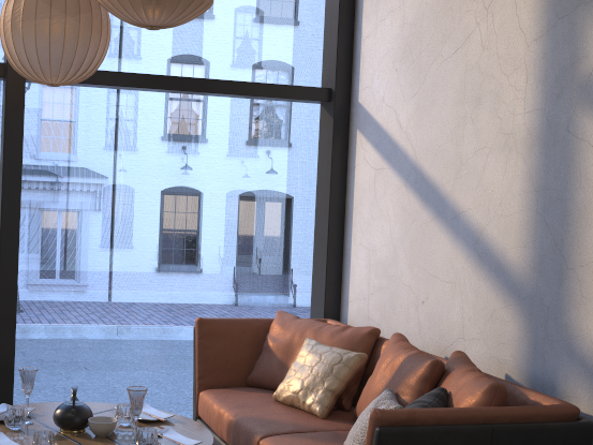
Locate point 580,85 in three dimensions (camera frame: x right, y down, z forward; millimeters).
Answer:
(1029, -501, 3590)

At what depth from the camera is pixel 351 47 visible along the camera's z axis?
213 inches

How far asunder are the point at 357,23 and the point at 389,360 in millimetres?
2087

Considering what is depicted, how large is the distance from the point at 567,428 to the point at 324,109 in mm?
2685

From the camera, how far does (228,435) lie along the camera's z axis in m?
4.42

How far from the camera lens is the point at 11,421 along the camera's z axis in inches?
146

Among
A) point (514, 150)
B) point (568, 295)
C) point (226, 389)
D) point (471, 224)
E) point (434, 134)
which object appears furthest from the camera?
point (226, 389)

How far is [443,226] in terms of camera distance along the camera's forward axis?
4450 mm

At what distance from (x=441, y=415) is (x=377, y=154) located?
216cm

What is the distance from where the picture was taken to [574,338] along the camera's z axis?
3.58m

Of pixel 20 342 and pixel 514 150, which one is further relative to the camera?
pixel 20 342

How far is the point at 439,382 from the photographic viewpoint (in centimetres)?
382

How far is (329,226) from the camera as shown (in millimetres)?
5423

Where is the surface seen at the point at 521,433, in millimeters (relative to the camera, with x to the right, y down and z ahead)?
(744, 703, 3261)

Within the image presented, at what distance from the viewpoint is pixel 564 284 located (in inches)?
143

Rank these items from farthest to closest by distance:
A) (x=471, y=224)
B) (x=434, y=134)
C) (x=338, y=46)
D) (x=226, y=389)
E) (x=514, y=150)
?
(x=338, y=46)
(x=226, y=389)
(x=434, y=134)
(x=471, y=224)
(x=514, y=150)

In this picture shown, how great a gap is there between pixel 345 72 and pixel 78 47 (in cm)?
199

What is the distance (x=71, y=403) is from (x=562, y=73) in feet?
7.55

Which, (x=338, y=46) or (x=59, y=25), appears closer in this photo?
(x=59, y=25)

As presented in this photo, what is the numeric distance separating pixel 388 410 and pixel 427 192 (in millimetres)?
1674

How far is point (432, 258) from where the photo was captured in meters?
4.53

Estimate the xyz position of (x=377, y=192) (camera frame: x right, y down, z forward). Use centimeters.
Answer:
(42, -16, 508)

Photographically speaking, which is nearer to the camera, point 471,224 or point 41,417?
point 41,417
